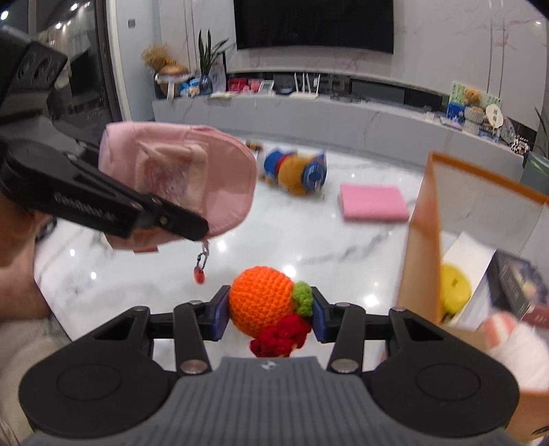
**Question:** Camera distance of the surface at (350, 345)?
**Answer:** 6.8cm.

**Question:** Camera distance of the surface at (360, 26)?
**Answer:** 119.7cm.

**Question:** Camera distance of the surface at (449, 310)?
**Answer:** 18.5cm.

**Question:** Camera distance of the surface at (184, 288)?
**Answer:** 27.8cm.

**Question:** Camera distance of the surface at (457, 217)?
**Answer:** 30.3cm.

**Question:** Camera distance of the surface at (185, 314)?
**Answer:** 8.8cm.

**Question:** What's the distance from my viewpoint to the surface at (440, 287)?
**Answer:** 11.6cm.

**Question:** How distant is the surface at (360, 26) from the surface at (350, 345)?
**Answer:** 184.7cm.

